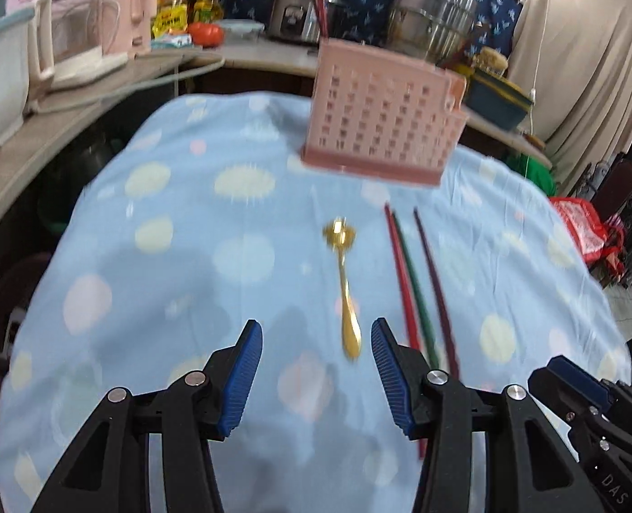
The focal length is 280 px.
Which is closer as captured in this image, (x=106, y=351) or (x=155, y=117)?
(x=106, y=351)

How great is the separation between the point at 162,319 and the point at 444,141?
1.107 feet

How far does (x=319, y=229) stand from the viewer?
0.243 m

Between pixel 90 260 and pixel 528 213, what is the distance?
55.7 cm

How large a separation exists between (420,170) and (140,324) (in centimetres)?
33.3

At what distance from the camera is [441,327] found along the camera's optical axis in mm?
203

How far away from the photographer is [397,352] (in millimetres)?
92

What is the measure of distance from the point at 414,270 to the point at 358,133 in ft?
0.517

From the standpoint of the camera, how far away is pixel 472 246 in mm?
273

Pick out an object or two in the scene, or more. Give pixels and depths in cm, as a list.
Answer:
- gold spoon (345, 284): 21.5 cm
- blue spotted cloth (178, 275): 18.6 cm

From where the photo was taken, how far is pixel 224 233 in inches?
8.63

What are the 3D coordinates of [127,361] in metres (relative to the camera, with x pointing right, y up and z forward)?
(-0.120, -0.068, 0.139)

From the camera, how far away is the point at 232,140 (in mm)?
310

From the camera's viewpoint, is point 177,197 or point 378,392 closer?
point 378,392

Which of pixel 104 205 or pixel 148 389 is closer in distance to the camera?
pixel 148 389

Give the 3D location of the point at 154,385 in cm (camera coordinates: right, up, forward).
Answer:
(-9.9, -7.9, 13.7)

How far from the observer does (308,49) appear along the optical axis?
67.8cm

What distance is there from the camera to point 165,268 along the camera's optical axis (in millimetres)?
186
